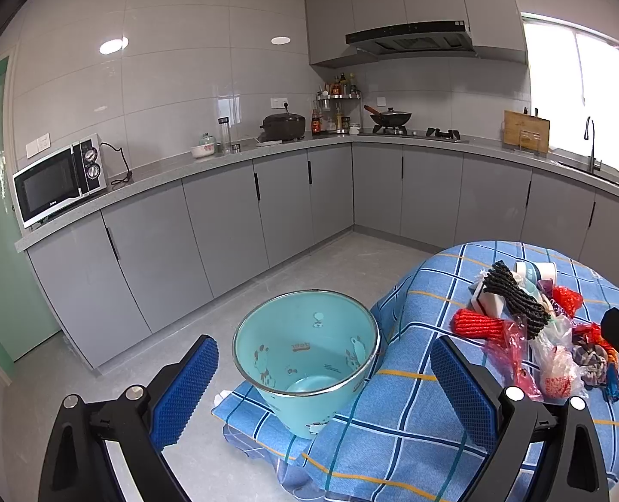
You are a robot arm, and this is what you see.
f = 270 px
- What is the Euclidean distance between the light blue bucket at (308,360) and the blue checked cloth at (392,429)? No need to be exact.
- 29 centimeters
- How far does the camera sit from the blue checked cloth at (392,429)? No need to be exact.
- 25 centimeters
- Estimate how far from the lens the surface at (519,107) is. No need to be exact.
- 122 centimeters
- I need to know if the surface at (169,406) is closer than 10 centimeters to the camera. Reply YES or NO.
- YES
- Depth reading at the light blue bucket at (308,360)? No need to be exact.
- 52 centimeters
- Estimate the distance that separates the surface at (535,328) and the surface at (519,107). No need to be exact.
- 193 centimeters
